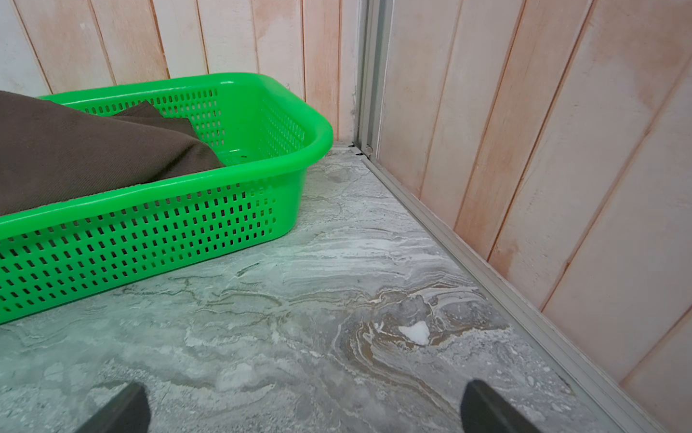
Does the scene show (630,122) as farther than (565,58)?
No

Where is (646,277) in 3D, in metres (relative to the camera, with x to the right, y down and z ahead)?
(0.205, 0.040, 0.256)

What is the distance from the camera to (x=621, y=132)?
25.3cm

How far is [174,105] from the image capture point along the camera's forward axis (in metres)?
0.38

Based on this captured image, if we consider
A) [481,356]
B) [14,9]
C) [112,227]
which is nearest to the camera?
[112,227]

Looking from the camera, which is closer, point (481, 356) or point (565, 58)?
point (481, 356)

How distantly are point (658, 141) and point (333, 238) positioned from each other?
9.29 inches

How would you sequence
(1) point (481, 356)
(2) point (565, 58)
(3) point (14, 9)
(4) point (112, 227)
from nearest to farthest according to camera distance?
(4) point (112, 227) < (1) point (481, 356) < (2) point (565, 58) < (3) point (14, 9)

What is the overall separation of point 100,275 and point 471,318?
0.28 m

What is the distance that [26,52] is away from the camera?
32.2 cm

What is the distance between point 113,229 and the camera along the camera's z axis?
0.21m

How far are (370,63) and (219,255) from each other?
13.18 inches

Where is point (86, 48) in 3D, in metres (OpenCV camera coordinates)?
(-0.306, -0.186, 0.345)

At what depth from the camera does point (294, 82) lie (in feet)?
1.53

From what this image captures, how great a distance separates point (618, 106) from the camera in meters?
0.25

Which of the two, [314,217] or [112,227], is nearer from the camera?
[112,227]

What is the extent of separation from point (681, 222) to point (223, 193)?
0.30 meters

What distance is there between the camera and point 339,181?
1.317ft

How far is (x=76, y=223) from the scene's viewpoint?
0.19m

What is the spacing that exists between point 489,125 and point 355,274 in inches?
7.87

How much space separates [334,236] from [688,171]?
24.2cm

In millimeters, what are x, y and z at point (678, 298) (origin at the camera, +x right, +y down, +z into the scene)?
(212, 50, 243)

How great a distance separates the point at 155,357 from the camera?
0.21 metres
